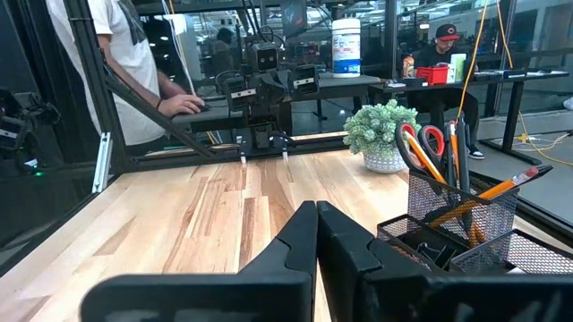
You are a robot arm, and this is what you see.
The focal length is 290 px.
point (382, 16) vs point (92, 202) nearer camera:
point (92, 202)
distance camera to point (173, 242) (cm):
42
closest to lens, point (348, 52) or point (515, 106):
point (348, 52)
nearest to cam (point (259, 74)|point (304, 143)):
point (259, 74)
